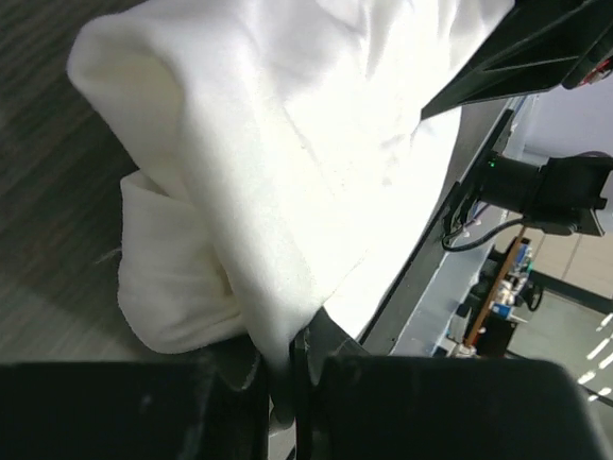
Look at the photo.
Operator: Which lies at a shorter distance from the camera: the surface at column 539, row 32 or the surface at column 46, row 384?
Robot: The surface at column 46, row 384.
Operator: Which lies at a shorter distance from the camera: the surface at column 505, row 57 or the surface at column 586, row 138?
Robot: The surface at column 505, row 57.
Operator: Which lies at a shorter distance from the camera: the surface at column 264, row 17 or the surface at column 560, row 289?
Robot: The surface at column 264, row 17.
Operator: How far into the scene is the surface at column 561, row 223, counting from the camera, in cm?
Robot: 47.1 cm.
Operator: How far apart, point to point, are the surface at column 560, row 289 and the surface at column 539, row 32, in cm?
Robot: 440.4 cm.
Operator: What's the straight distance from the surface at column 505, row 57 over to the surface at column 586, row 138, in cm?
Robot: 72.9 cm.
